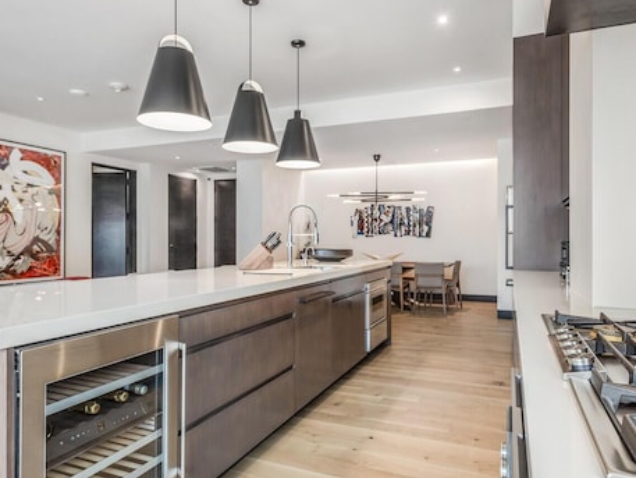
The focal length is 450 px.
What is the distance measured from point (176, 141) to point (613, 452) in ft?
20.6

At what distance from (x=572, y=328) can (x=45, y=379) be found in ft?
4.55

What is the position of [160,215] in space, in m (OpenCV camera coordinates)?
(-2.88, -0.44, 8.44)

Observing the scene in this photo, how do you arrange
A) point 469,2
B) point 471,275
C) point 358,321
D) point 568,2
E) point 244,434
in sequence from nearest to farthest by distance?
point 568,2
point 244,434
point 469,2
point 358,321
point 471,275

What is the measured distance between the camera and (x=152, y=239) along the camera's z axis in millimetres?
8153

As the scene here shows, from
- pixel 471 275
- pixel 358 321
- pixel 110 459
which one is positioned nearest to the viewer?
pixel 110 459

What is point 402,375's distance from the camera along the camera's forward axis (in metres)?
3.64

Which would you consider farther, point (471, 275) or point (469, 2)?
point (471, 275)

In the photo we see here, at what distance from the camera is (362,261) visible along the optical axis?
14.8ft

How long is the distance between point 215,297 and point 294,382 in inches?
38.0

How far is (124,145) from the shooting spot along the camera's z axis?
21.6 feet

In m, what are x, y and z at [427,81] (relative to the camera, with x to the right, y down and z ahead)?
(1.10, -1.57, 4.47)

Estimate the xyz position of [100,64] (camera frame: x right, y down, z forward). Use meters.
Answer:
(-1.98, -1.59, 4.21)

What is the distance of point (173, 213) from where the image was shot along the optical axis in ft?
29.5

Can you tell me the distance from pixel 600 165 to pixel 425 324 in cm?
458

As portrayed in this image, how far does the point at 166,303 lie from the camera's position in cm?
164

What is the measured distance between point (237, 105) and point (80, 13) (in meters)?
1.42

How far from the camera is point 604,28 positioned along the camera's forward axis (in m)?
1.43

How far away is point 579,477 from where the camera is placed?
49 centimetres

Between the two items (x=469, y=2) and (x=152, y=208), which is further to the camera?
(x=152, y=208)

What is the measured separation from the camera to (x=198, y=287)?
2040mm

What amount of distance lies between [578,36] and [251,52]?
8.91ft

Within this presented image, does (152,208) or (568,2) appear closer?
(568,2)
